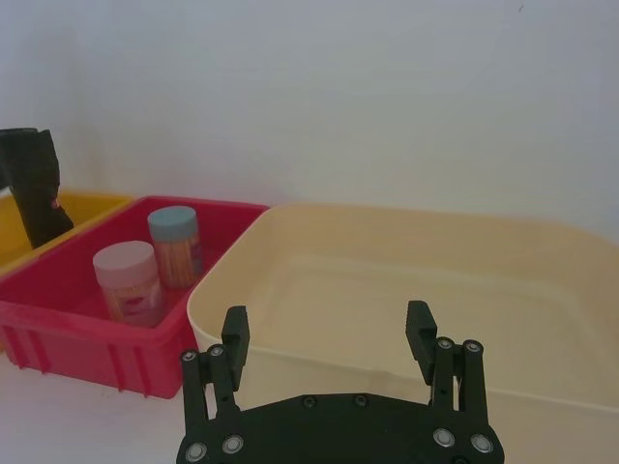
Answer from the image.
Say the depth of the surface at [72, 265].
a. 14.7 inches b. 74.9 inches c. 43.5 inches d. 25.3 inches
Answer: a
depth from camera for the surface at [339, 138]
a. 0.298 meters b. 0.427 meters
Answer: b
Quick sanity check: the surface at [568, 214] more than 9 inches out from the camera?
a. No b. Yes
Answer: b
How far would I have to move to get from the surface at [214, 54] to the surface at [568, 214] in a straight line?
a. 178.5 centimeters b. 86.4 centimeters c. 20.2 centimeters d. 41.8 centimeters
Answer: d
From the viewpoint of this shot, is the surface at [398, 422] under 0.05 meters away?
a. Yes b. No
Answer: b
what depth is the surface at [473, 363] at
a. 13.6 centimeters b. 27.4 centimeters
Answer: a
